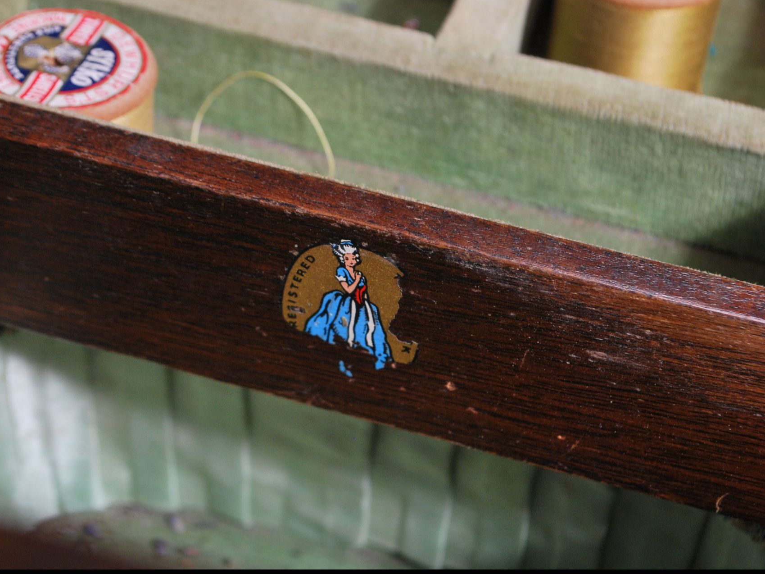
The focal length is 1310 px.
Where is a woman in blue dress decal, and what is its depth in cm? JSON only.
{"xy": [351, 309], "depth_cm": 18.5}
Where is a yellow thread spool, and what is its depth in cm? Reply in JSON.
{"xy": [68, 64], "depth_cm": 21.1}
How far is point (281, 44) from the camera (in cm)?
22.7
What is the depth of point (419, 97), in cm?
22.5
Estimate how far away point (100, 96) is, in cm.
20.7
